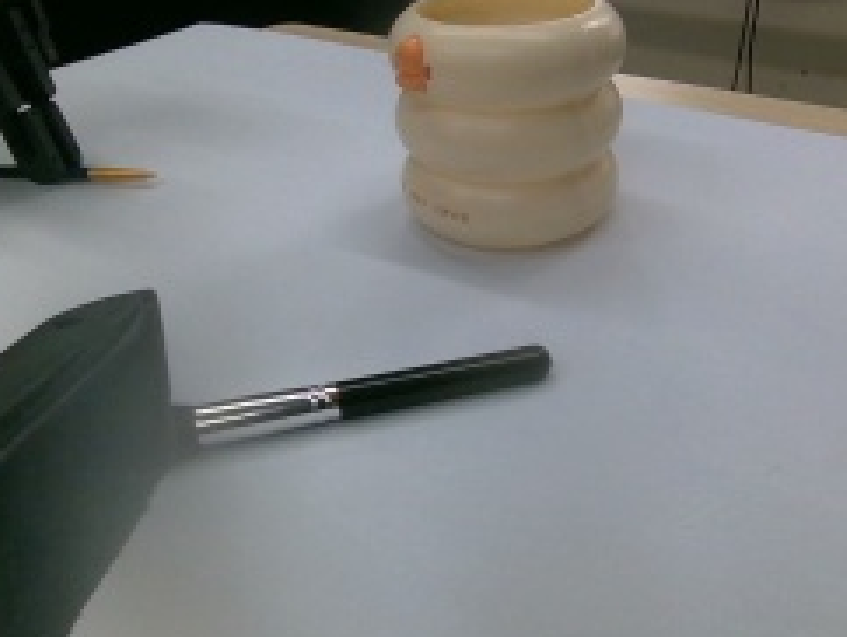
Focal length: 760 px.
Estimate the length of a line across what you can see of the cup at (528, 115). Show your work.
Real size ≈ 9.7 cm
Endpoints: (397, 115), (621, 115)
Size in the image = 621 - 397 = 224 px
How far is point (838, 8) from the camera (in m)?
1.37
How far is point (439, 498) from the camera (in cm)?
22.5
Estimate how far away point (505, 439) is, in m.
0.24
